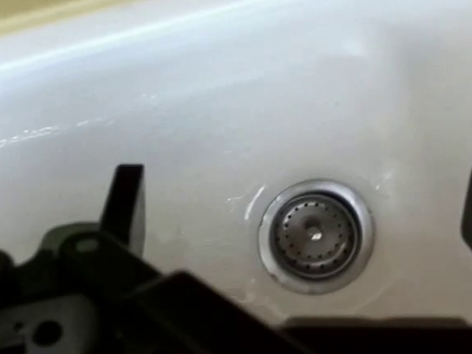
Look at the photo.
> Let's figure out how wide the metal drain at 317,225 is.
109 millimetres
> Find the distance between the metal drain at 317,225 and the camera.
571 millimetres
